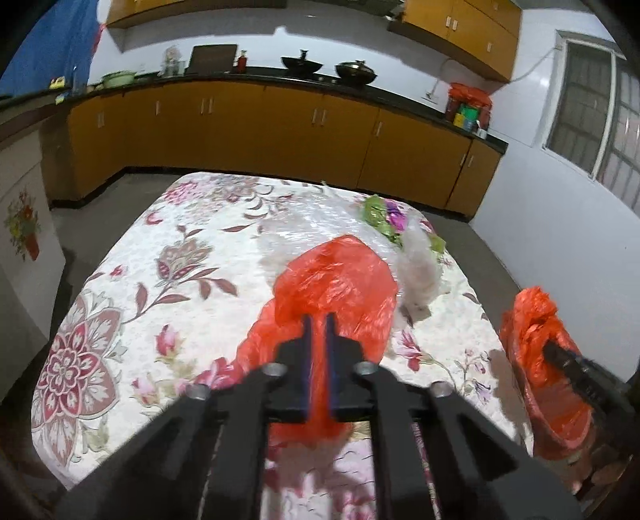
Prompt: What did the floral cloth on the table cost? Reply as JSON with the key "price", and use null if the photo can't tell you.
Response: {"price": null}

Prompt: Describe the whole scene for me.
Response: This is a kitchen with brown cabinets, a dark countertop and white walls, seen from above a table covered in a floral cloth. Thin plastic bags lie on the table, with a dark gripper in front of them. A bin lined with an orange-red bag stands to the right, and there is a barred window on the right wall.

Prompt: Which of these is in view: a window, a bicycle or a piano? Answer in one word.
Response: Window

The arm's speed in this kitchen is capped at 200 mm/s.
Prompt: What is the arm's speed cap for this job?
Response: The arm's speed is capped at 200 mm/s.

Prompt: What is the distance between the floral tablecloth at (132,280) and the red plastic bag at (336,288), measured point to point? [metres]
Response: ~0.25 meters

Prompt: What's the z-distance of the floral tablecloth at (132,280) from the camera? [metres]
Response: ~0.23 meters

